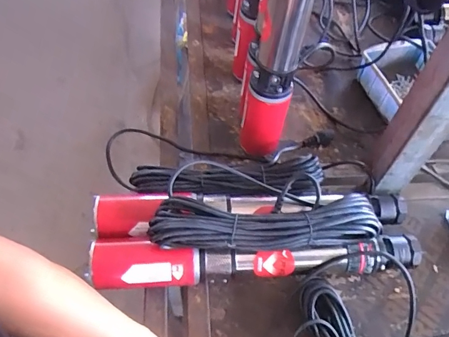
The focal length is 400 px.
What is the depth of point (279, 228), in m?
0.586
